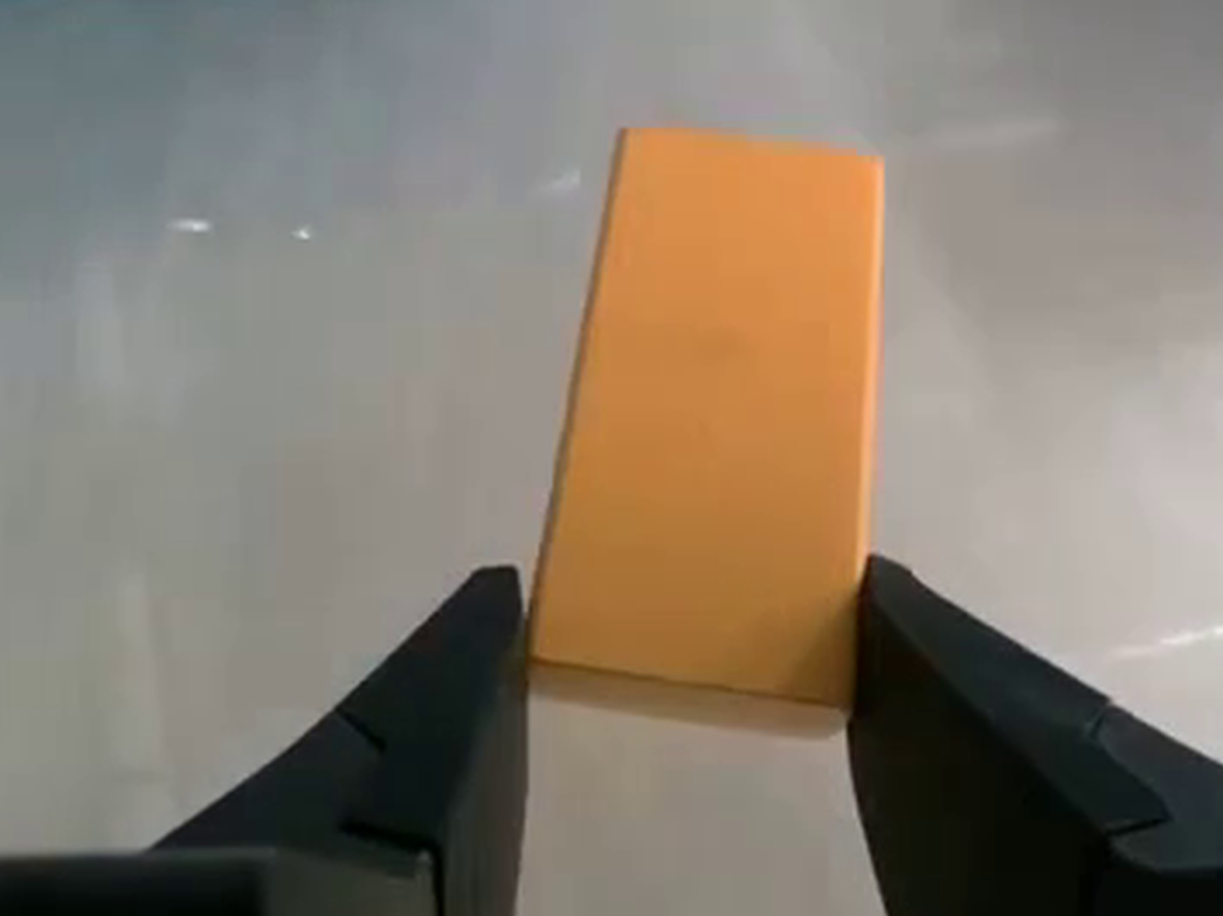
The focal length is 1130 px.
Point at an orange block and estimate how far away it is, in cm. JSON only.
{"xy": [703, 551], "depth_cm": 10.0}
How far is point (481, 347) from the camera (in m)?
0.17
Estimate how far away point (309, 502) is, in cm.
15.9
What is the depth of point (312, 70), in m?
0.19
